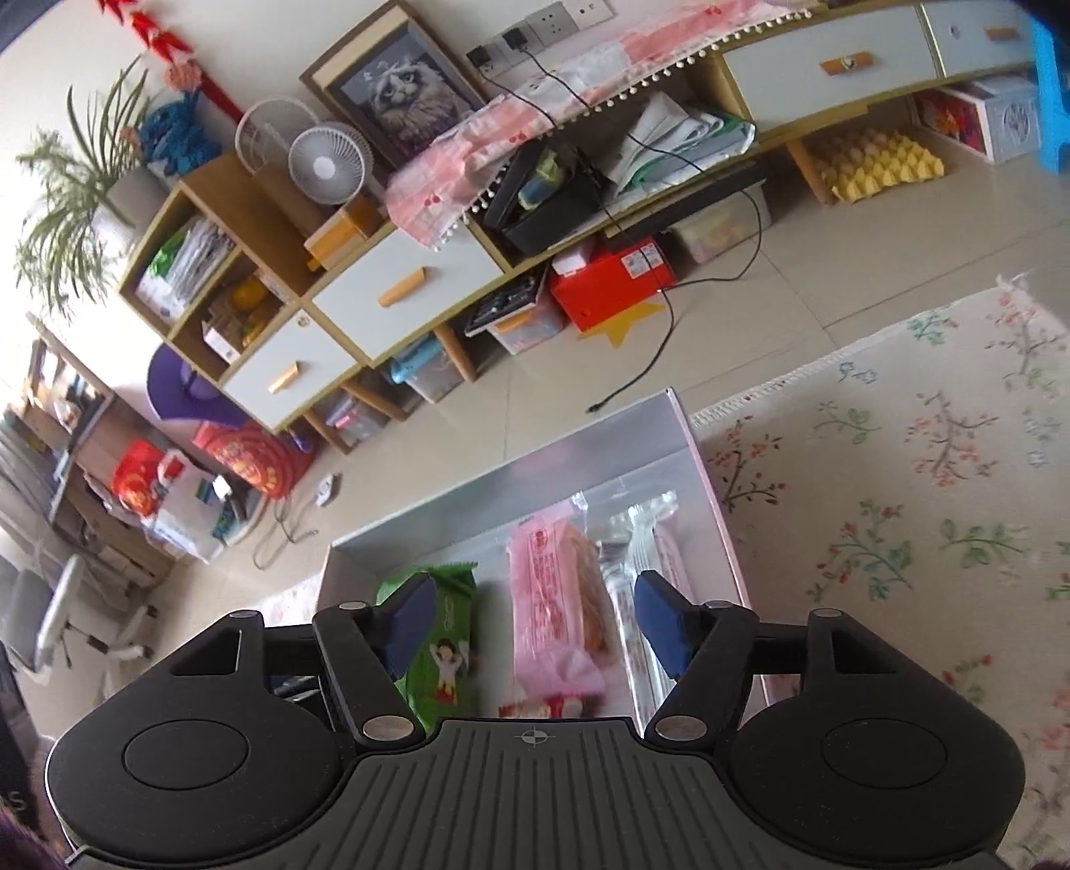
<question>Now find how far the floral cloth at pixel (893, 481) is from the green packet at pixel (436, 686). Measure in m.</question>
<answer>It comes to 0.235 meters.</answer>
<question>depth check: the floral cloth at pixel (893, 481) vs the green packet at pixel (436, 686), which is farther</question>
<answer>Farther: the green packet</answer>
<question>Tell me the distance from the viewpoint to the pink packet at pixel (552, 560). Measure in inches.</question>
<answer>It's roughly 9.3 inches from the lens.</answer>
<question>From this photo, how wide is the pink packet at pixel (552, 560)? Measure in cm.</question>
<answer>Approximately 4.0 centimeters.</answer>
